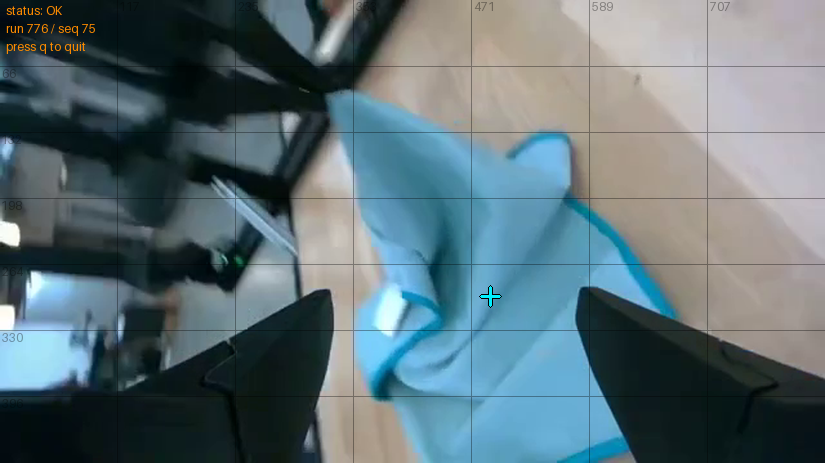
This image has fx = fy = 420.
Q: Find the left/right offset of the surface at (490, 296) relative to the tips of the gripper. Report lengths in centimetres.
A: About 3.7 centimeters to the right, I think.
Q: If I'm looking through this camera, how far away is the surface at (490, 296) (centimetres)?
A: Looks like 25.8 centimeters.
